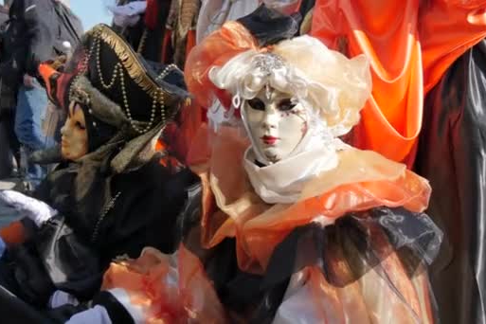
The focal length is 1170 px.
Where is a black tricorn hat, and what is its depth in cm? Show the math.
Position in the image: (117, 93)
Endpoints: (70, 59), (161, 129)
Apparent size = √((161 − 70)² + (129 − 59)²) = 115 px
True size ≈ 34.8 cm
Distance = focal length × true size / apparent size = 1170 × 34.8 / 115 = 354.1 cm
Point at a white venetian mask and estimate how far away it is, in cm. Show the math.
Position in the image: (274, 124)
Endpoints: (269, 87), (279, 160)
Apparent size = √((279 − 269)² + (160 − 87)²) = 74 px
True size ≈ 18.9 cm
Distance = focal length × true size / apparent size = 1170 × 18.9 / 74 = 298.8 cm
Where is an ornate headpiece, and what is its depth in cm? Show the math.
Position in the image: (279, 69)
Endpoints: (193, 48), (369, 92)
Apparent size = √((369 − 193)² + (92 − 48)²) = 181 px
True size ≈ 47.6 cm
Distance = focal length × true size / apparent size = 1170 × 47.6 / 181 = 307.7 cm
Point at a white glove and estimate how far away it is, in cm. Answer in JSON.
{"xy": [28, 207], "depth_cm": 358.1}
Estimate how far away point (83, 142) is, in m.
3.56
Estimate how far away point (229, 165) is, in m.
3.15
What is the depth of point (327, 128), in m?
3.05
